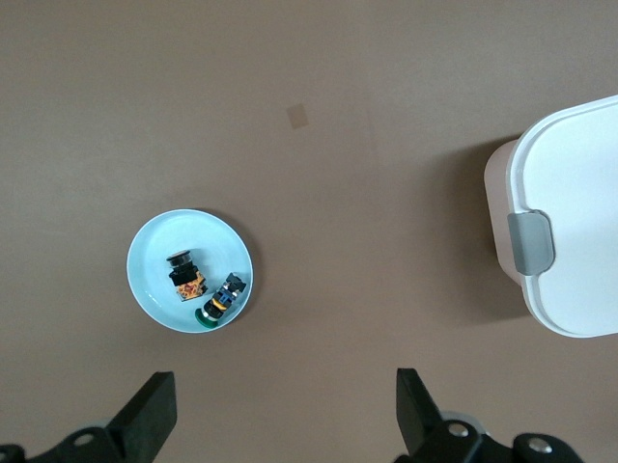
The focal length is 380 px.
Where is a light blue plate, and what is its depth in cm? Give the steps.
Position in the image: (219, 255)
Endpoints: (126, 271), (252, 271)
Size in pixels = 252 - 126 = 126 px
Real size ~ 18.4 cm
Distance = focal length * real size / size in pixels = 380 * 18.4 / 126 = 55.5 cm
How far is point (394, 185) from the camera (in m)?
0.519
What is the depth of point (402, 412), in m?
0.140
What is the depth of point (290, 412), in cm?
59.2
